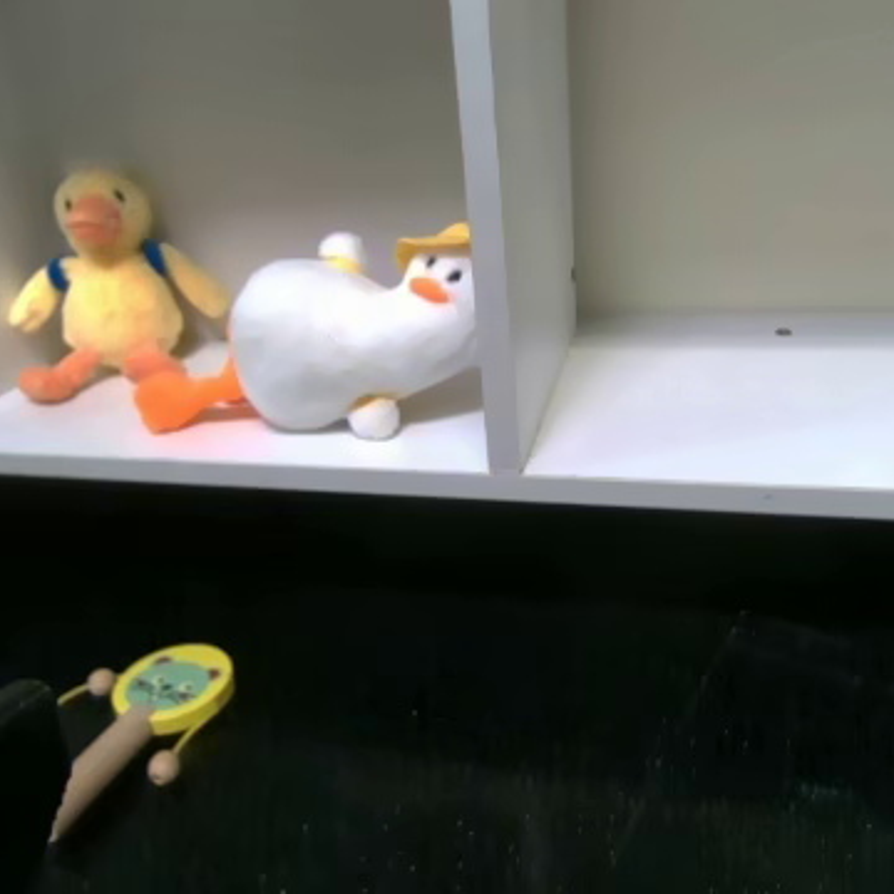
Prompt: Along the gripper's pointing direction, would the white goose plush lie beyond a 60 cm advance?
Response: No

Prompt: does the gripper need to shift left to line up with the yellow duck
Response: Yes

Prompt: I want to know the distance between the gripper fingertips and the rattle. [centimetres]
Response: 27.5

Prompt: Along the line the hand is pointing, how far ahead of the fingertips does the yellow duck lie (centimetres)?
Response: 36.3

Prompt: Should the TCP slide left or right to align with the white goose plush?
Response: left

